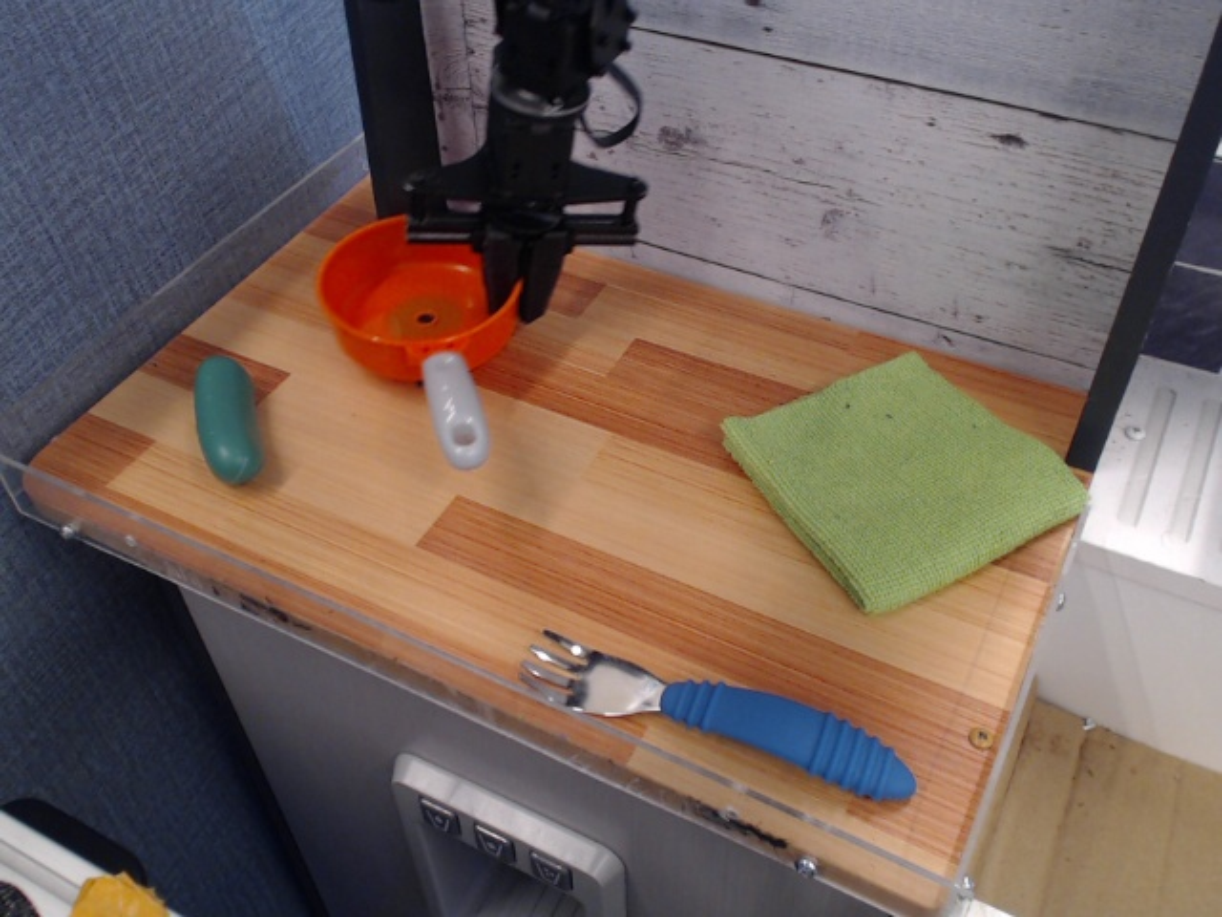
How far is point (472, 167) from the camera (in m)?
0.485
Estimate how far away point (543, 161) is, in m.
0.465
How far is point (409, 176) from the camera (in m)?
0.472
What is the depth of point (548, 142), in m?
0.459
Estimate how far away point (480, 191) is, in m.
0.473
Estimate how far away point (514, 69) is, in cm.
44.1
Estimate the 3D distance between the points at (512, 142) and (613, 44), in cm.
5.4
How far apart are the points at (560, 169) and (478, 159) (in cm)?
4.2
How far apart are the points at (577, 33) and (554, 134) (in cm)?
4.3
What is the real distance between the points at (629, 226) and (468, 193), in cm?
7.5
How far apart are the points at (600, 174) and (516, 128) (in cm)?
5.6
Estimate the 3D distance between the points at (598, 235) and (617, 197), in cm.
2.2
